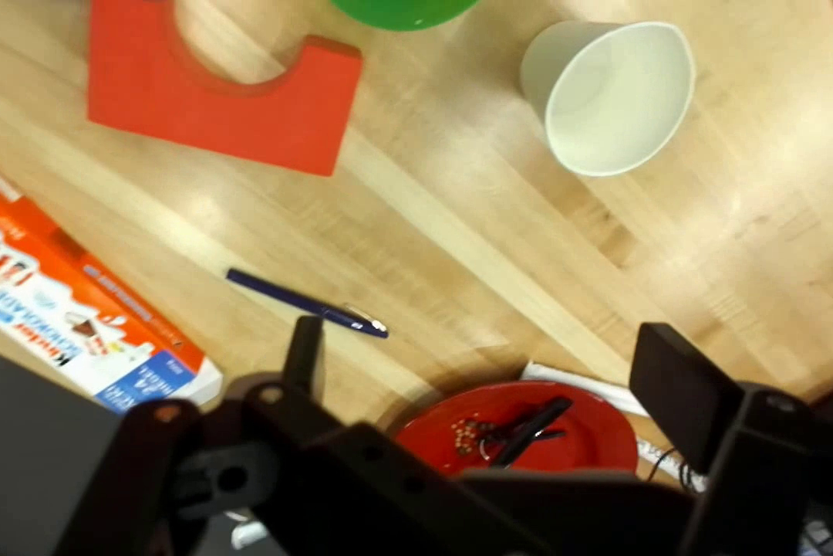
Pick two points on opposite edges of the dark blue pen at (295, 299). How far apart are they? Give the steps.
True size ≈ 14.1 cm
Endpoints: (226, 273), (388, 334)
Apparent size = sqrt((388 - 226)^2 + (334 - 273)^2) = 173 px
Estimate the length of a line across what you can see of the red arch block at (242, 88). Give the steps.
True size ≈ 15.3 cm
Endpoints: (89, 51), (349, 114)
Apparent size = sqrt((349 - 89)^2 + (114 - 51)^2) = 268 px
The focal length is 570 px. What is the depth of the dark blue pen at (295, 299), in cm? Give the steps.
Distance from the camera = focal length * true size / apparent size = 570 * 14.1 / 173 = 46.5 cm
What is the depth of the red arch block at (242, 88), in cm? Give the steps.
Distance from the camera = focal length * true size / apparent size = 570 * 15.3 / 268 = 32.5 cm
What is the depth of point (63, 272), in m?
0.411
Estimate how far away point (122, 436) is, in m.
0.098
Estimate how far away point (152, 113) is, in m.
0.345
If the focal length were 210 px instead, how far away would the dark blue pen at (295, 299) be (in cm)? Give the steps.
Distance from the camera = focal length * true size / apparent size = 210 * 14.1 / 173 = 17.1 cm
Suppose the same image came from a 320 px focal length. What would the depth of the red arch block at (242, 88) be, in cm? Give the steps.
Distance from the camera = focal length * true size / apparent size = 320 * 15.3 / 268 = 18.3 cm
